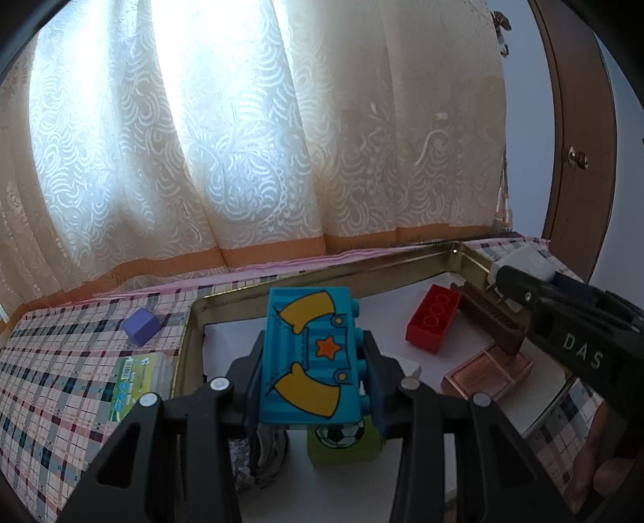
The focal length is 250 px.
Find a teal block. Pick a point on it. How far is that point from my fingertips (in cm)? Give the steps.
Where the fingertips would meet: pixel (314, 339), depth ≈ 13.1 cm
Teal block: pixel (310, 357), depth ≈ 9.3 cm
Forward = object depth - fingertip depth = 9.3 - 13.1 = -3.8 cm
Right of the fingertips ≈ -0.2 cm
Down from the fingertips ≈ -0.2 cm
Total distance = √(forward² + right² + down²) = √((-3.8)² + (-0.2)² + (-0.2)²) = 3.8 cm
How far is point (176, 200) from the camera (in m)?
0.258
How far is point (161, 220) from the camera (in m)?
0.270
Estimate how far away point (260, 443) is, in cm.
10.2
